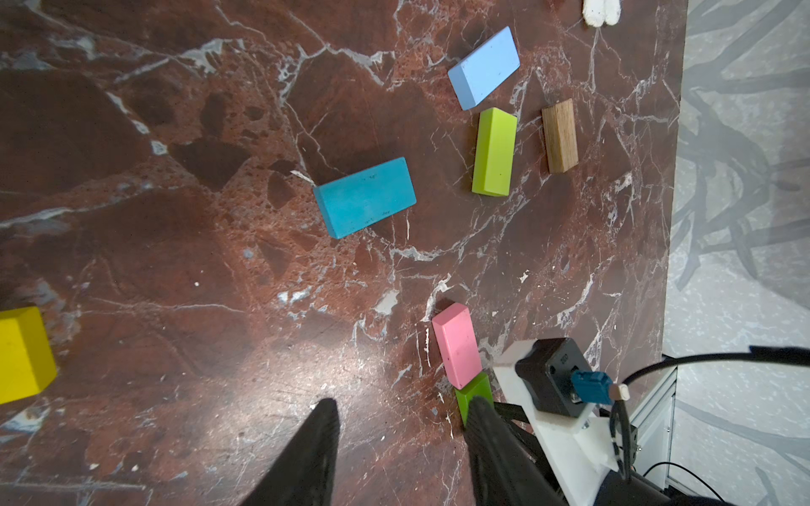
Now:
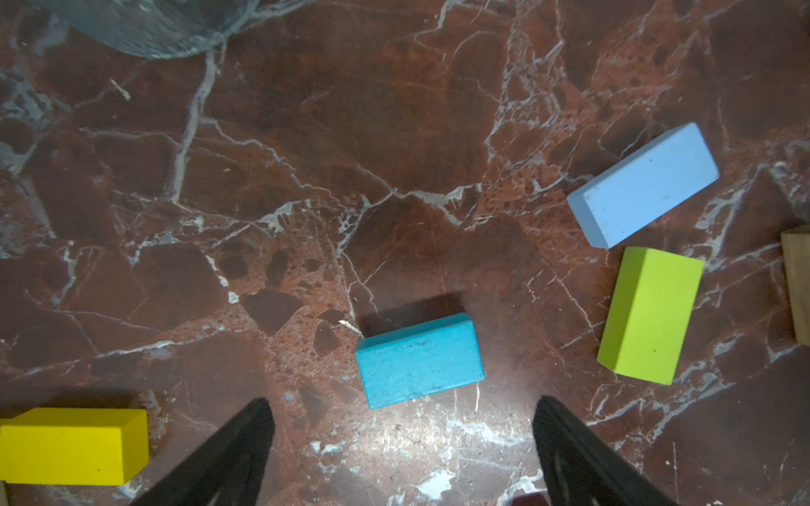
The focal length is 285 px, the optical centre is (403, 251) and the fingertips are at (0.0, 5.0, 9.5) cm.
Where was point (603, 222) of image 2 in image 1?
[471, 86]
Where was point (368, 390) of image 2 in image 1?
[333, 223]
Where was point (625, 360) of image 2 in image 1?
[488, 181]
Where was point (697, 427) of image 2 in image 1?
[517, 228]
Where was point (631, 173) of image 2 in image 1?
[482, 54]
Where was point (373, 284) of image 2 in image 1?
[318, 135]
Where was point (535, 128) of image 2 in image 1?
[425, 13]
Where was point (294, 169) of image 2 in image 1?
[218, 2]
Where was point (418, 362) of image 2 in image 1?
[371, 192]
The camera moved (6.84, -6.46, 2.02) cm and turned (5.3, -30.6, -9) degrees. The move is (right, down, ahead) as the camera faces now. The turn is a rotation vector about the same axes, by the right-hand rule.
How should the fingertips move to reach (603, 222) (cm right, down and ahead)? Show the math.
In image 1: (471, 86)
Lens distortion: small, but non-square pixels can throw off triangulation
Depth ~ 13.6 cm
Right of the camera = (x - centre x) * depth / focal length = (603 - 403) * 13.6 / 285 = 9.5 cm
Down from the camera = (y - centre y) * depth / focal length = (222 - 251) * 13.6 / 285 = -1.4 cm
From the fingertips = (right, down, depth) - fingertips = (9.5, -1.4, 13.6) - (0.0, 5.0, 9.5) = (9.5, -6.4, 4.1) cm
Would closing now pinch that exact spot? no
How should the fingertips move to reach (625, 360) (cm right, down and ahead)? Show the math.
In image 1: (488, 181)
Lens distortion: small, but non-square pixels can throw off triangulation
Depth ~ 14.1 cm
Right of the camera ~ 11.0 cm
Down from the camera ~ 5.1 cm
From the fingertips = (right, down, depth) - fingertips = (11.0, 5.1, 14.1) - (0.0, 5.0, 9.5) = (11.0, 0.1, 4.6) cm
Would closing now pinch that exact spot? no
